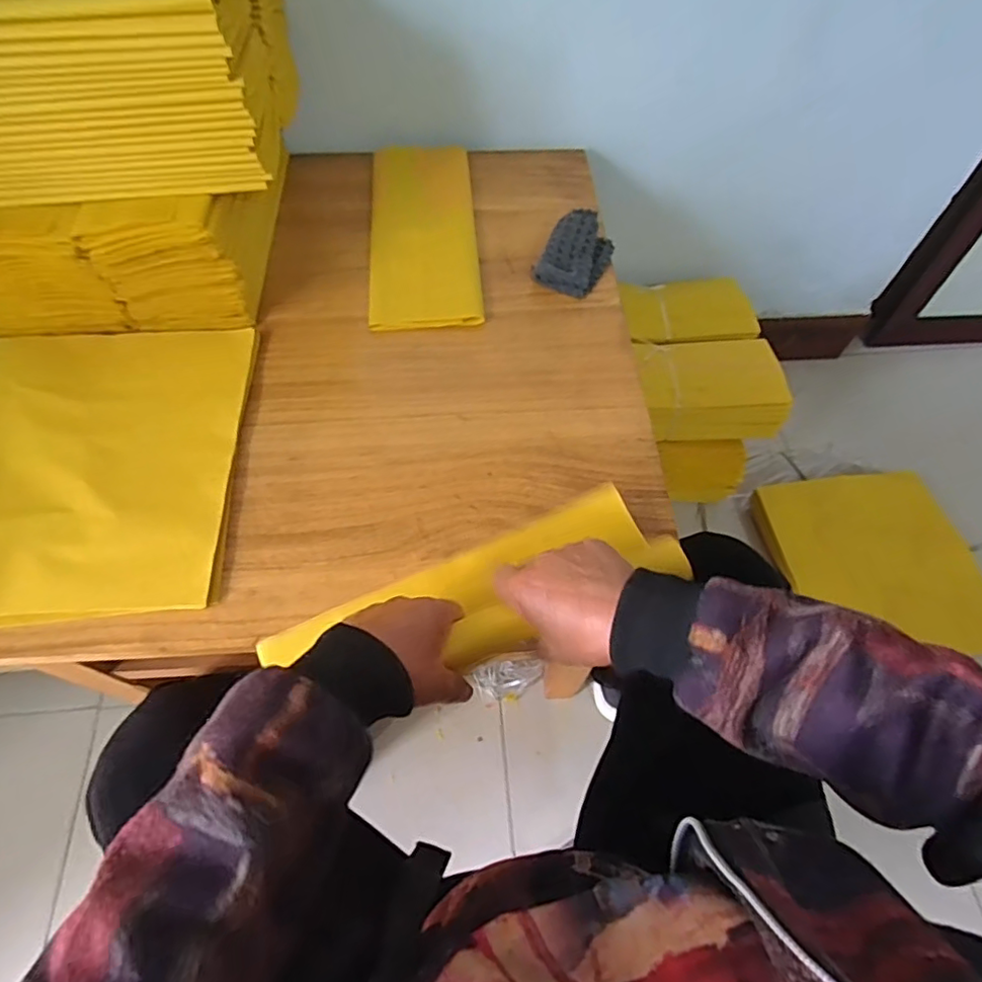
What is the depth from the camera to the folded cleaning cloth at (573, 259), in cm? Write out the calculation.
Edges: (597, 212), (557, 293)
Physical size across the line of sight: about 10.3 cm
Size in the image = sqrt((597 - 557)^2 + (293 - 212)^2) = 90 px
Focal length: about 580 px
Depth = focal length * physical size / size in the image = 580 * 10.3 / 90 = 66.4 cm
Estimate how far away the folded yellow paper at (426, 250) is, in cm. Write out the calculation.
Edges: (427, 148), (426, 328)
Physical size across the line of sight: about 21.7 cm
Size in the image = sqrt((427 - 426)^2 + (328 - 148)^2) = 180 px
Depth = focal length * physical size / size in the image = 580 * 21.7 / 180 = 69.9 cm
